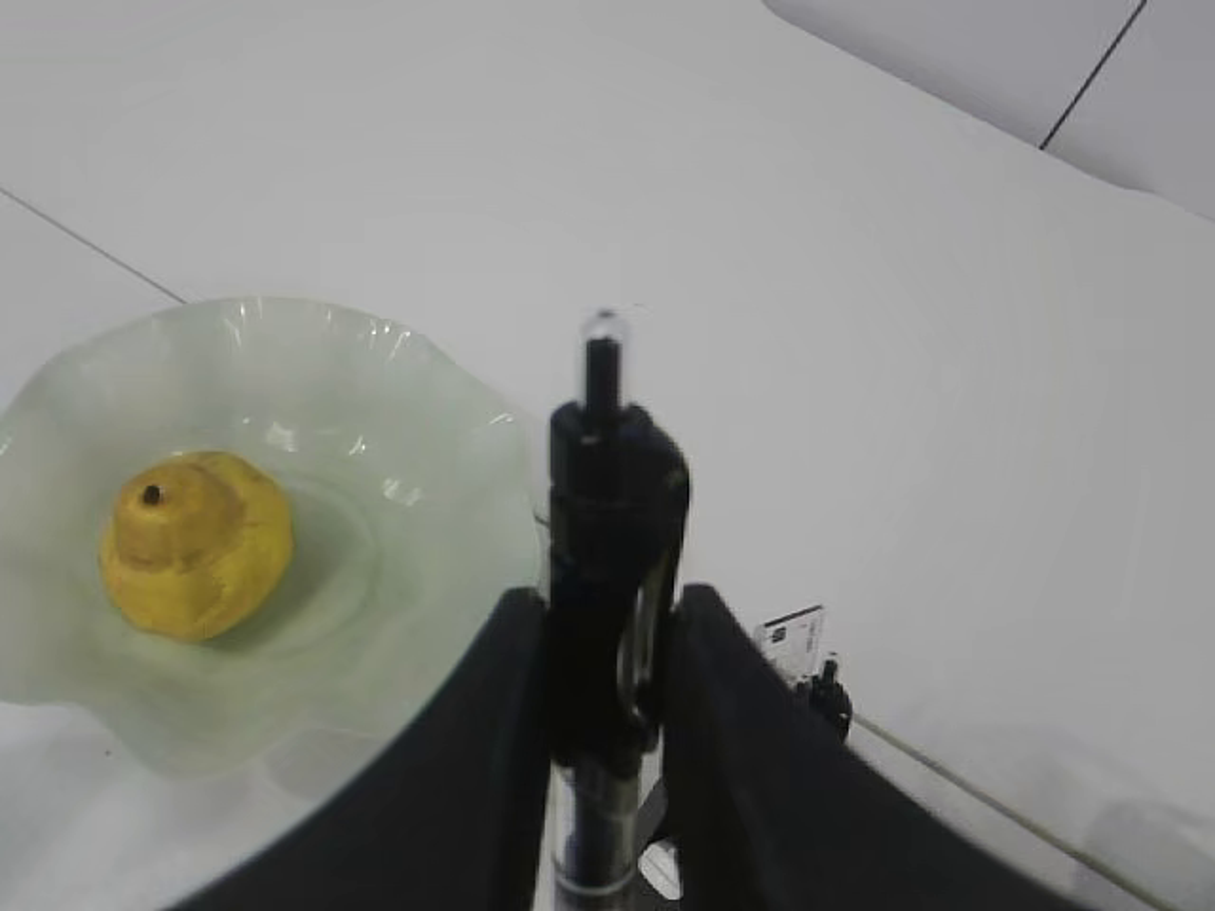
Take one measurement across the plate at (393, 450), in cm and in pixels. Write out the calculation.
True size ~ 19.6 cm
Opposite edges: (270, 298), (270, 744)
Size in pixels = 744 - 298 = 446 px
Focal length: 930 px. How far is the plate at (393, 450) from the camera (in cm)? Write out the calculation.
Distance from the camera = focal length * true size / size in pixels = 930 * 19.6 / 446 = 40.9 cm
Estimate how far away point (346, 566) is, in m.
0.417
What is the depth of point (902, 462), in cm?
53.8
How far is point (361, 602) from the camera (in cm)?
40.9
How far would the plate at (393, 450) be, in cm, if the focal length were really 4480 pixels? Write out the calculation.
Distance from the camera = focal length * true size / size in pixels = 4480 * 19.6 / 446 = 196.9 cm
